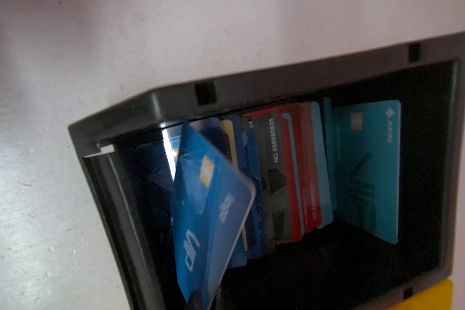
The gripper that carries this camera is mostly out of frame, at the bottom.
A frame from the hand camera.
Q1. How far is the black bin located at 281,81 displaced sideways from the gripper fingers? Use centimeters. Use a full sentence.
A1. The sideways correction needed to align the end effector with the black bin located at 281,81 is 2.6 cm right.

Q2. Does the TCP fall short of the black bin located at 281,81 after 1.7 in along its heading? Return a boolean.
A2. false

